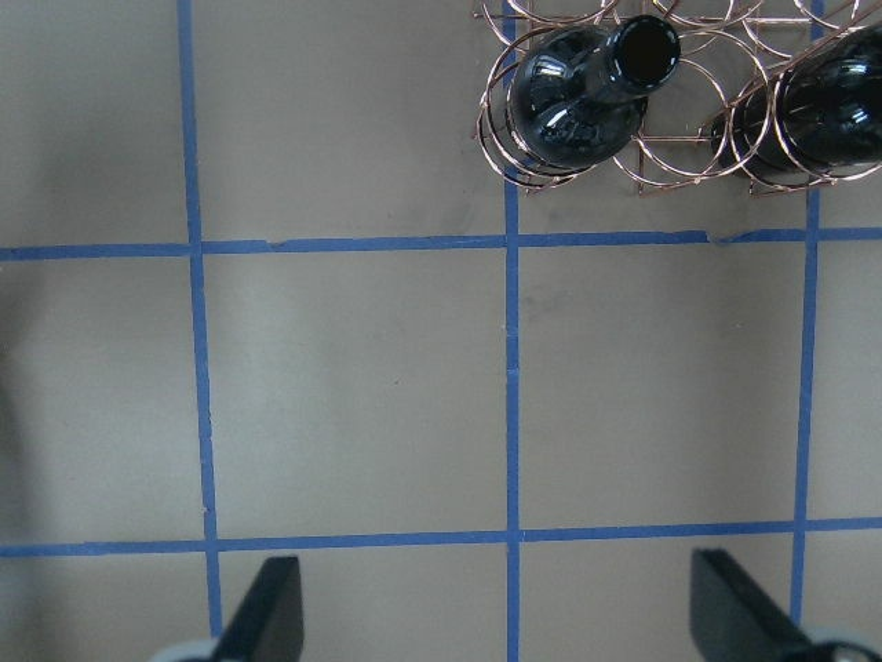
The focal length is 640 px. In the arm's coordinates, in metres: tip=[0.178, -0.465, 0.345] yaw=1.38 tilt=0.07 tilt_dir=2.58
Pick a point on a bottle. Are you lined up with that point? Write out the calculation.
Bottle: pixel (583, 83)
Going straight down, the gripper lands at: (449, 385)
Error right in the picture ~ 0.060 m
Error up in the picture ~ 0.164 m
Picture right, in the arm's axes = (cos(yaw), sin(yaw)) = (cos(1.38), sin(1.38)) = (0.190, 0.982)
Picture up, in the arm's axes = (-sin(yaw), cos(yaw)) = (-0.982, 0.190)
Move = error right * picture right + error up * picture up = 0.060 * (0.190, 0.982) + 0.164 * (-0.982, 0.190) = (-0.150, 0.090) m
Target = tip + move = (0.178, -0.465) + (-0.150, 0.090) = (0.028, -0.375) m
Distance to move = sqrt((-0.150)**2 + 0.090**2) = 0.175 m
Lined up (within 0.02 m)? 0.175 >= 0.02, so no
